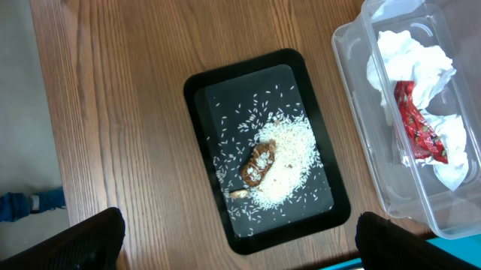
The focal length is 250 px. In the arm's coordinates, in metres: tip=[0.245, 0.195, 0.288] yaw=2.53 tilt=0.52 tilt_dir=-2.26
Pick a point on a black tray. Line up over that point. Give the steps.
Black tray: at (221, 88)
Going straight down, the gripper lands at: (232, 169)
Gap right in the picture ≈ -0.019 m
Gap up in the picture ≈ 0.130 m
Picture right, in the arm's axes = (cos(yaw), sin(yaw)) = (cos(2.53), sin(2.53)) = (-0.819, 0.574)
Picture up, in the arm's axes = (-sin(yaw), cos(yaw)) = (-0.574, -0.819)
Move = gap right × picture right + gap up × picture up = -0.019 × (-0.819, 0.574) + 0.130 × (-0.574, -0.819) = (-0.059, -0.117) m
Goal = tip + move = (0.245, 0.195) + (-0.059, -0.117) = (0.186, 0.078) m
Distance to move = √((-0.059)² + (-0.117)²) = 0.131 m
Lined up to begin with (within 0.02 m)? 0.131 ≥ 0.02, so no
